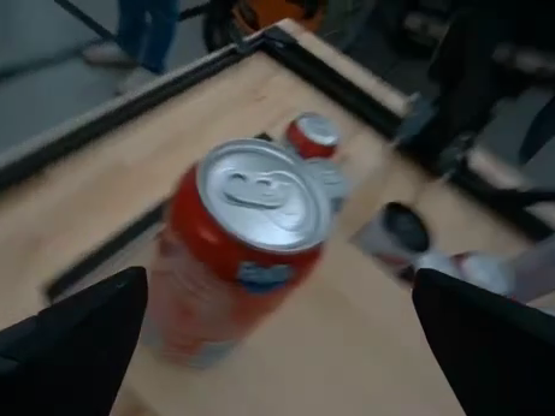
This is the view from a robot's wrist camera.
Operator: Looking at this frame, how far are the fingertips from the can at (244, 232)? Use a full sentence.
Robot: The straight-line distance between the gripper tips and the can at (244, 232) is 2.8 cm.
